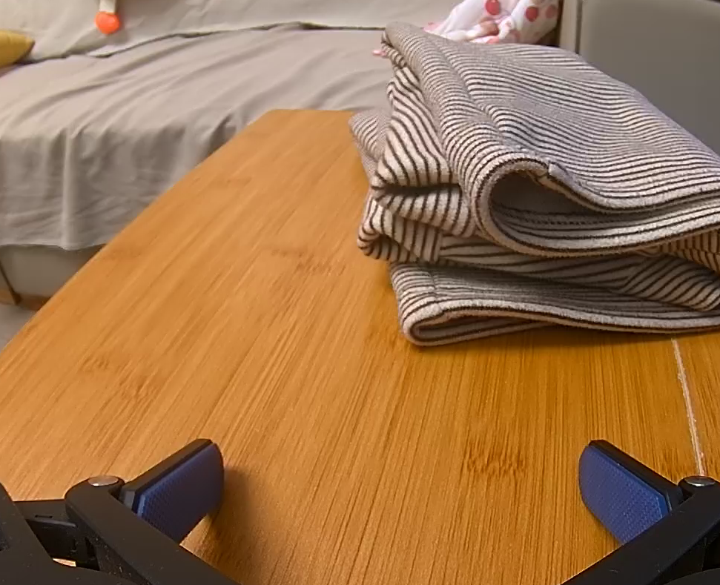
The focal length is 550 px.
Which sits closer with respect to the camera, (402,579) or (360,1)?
(402,579)

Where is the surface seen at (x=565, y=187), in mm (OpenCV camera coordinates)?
(62, -32, 159)

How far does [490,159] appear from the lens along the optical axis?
0.16 m

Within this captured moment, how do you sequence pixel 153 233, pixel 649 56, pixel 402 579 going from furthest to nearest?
pixel 649 56
pixel 153 233
pixel 402 579

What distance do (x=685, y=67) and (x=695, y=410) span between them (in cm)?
53.7

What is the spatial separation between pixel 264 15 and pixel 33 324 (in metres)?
1.15

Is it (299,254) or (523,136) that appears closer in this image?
(523,136)

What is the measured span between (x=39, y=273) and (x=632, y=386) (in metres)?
1.07

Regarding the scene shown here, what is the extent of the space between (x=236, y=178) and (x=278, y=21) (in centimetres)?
101.5

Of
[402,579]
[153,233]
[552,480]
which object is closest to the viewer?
[402,579]

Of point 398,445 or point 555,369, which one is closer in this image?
point 398,445

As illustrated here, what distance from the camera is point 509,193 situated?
165mm

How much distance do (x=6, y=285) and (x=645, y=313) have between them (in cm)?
120.1

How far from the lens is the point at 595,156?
0.19 m

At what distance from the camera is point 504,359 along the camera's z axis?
7.33 inches

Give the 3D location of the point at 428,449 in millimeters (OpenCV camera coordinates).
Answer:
(20, 46, 157)

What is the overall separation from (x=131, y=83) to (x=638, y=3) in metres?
0.78

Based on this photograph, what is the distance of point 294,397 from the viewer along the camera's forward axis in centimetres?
17.7

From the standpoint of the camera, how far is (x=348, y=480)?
0.492 ft

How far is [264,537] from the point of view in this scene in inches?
5.33

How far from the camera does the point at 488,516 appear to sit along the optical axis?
138 millimetres

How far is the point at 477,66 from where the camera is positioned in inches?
8.97

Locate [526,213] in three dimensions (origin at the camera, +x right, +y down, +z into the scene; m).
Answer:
(0.052, -0.025, 0.168)
